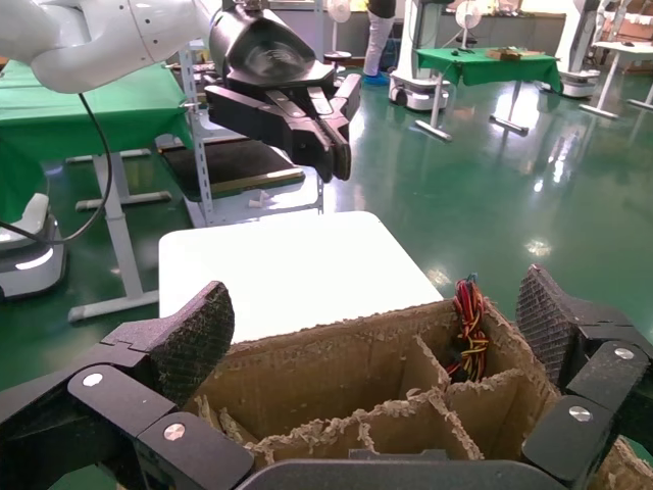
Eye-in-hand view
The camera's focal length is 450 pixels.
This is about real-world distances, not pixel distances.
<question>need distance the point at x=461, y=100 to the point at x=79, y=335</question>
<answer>Around 4.39 m, point to point.</answer>
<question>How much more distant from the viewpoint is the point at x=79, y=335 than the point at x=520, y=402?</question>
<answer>I'd say 1.17 m.</answer>
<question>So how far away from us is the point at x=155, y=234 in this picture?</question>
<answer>2.26 m or so.</answer>
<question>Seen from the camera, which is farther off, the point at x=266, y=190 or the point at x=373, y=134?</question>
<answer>The point at x=373, y=134, it's more distant.</answer>
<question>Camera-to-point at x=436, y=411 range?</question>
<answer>Looks like 0.42 m.</answer>
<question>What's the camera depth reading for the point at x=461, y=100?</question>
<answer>4.81 m or so.</answer>
